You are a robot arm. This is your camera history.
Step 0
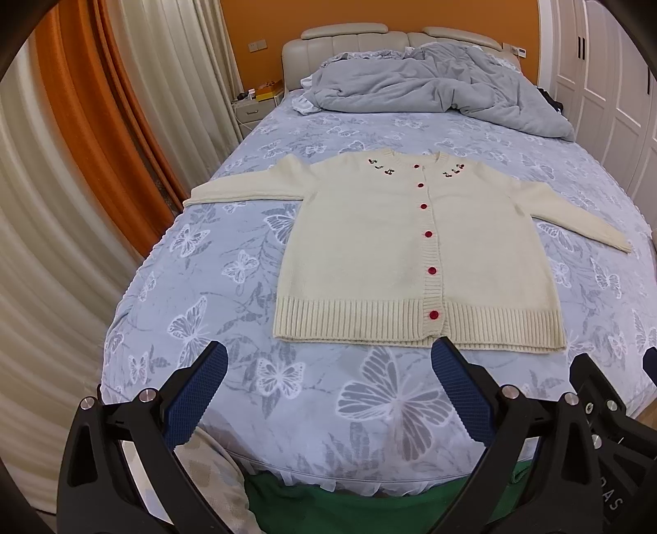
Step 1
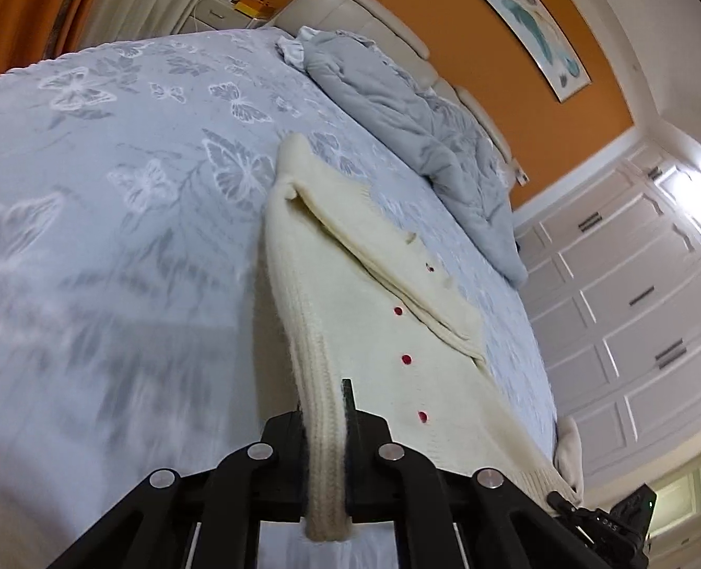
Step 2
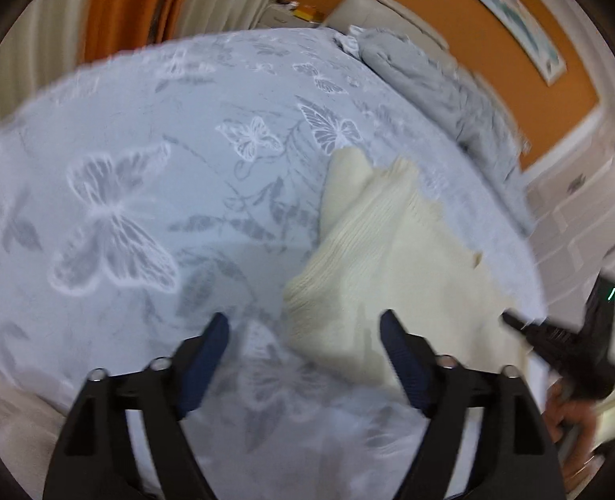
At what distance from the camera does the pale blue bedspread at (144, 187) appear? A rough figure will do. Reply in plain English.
Relative to the camera, the pale blue bedspread at (144, 187) sits at a depth of 6 in.
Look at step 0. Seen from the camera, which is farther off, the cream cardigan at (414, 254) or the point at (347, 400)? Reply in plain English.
In terms of distance to the camera, between the cream cardigan at (414, 254) and the point at (347, 400) the larger belongs to the cream cardigan at (414, 254).
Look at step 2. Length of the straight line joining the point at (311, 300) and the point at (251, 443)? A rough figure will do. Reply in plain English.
Measured in 3D, the distance from the point at (311, 300) to the point at (251, 443) is 4 in.
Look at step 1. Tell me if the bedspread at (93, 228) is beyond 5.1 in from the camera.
Yes.
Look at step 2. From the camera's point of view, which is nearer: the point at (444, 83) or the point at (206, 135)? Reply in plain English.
Between the point at (444, 83) and the point at (206, 135), the one more in the foreground is the point at (206, 135).
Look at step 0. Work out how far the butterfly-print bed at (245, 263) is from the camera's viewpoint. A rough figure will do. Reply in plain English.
Looking through the camera, the butterfly-print bed at (245, 263) is about 18 in away.
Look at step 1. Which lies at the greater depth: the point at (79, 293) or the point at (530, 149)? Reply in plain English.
Depth comparison of the point at (79, 293) and the point at (530, 149): the farther is the point at (530, 149).
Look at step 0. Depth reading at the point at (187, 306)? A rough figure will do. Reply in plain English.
The camera is separated from the point at (187, 306) by 16 in.
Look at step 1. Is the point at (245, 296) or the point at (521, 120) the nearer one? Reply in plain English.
Of the point at (245, 296) and the point at (521, 120), the shallower in depth is the point at (245, 296).
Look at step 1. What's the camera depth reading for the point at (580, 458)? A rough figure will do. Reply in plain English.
The distance between the lens and the point at (580, 458) is 30 in.
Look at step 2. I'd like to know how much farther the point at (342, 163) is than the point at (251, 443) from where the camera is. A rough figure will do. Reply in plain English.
The offset in depth of the point at (342, 163) relative to the point at (251, 443) is 5 in.
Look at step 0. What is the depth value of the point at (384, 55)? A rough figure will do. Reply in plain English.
From where the picture was taken, the point at (384, 55) is about 46 in away.
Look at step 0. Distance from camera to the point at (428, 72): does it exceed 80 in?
No.
